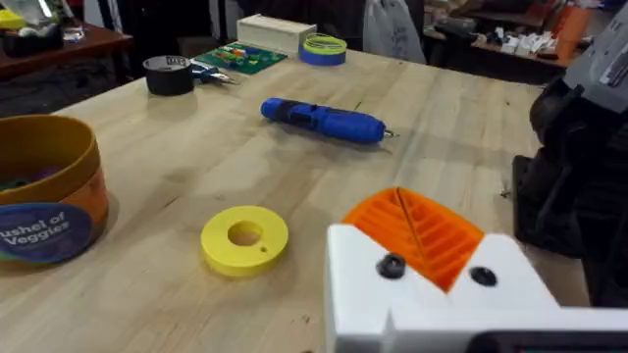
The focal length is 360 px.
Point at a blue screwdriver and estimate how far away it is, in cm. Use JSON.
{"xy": [354, 126], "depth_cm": 54.4}
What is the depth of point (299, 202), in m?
0.443
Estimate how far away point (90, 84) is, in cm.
278.4
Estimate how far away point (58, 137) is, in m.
0.381
